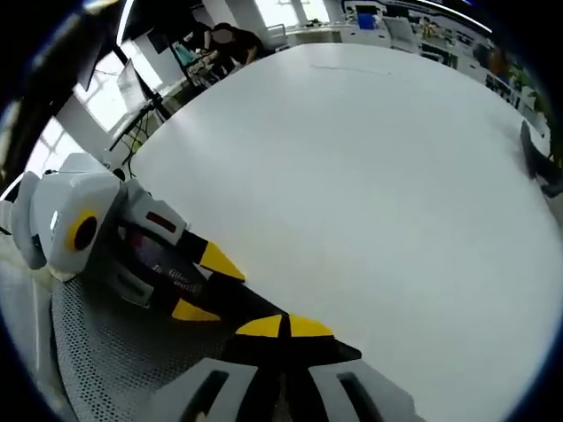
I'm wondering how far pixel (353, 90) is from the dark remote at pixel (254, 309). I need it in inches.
Best guess: 16.1 inches.

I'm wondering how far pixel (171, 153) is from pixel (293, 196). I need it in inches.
Best guess: 13.7 inches.

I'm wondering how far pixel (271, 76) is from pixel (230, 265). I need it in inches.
Best guess: 22.4 inches.

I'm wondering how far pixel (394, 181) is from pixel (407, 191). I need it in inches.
Best guess: 0.8 inches.

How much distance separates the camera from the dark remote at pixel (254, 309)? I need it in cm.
14.2 centimeters or so.

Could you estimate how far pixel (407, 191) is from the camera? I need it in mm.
168 millimeters from the camera.

